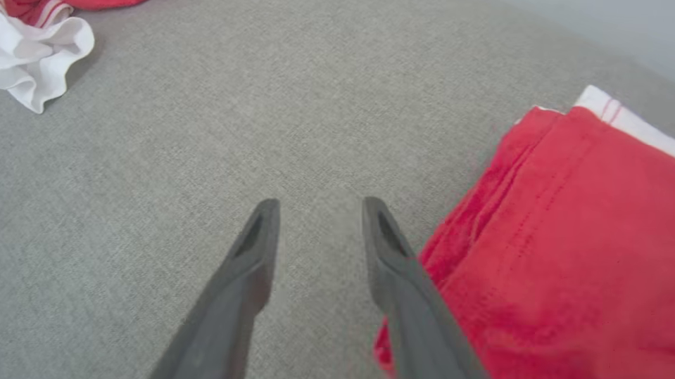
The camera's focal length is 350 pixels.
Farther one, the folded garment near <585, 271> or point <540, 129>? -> point <540, 129>
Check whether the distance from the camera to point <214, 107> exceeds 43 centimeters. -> no
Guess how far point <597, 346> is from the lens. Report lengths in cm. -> 10.8 centimeters
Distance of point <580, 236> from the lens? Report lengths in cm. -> 12.3 centimeters
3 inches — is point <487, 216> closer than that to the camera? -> no
